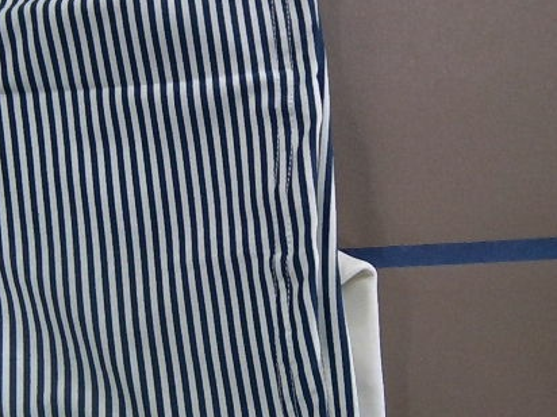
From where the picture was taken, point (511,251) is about 288 millimeters away.
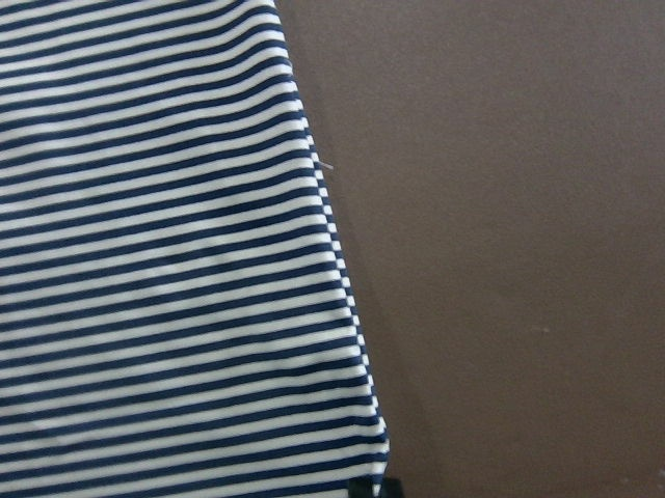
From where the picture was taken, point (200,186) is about 165 millimeters away.
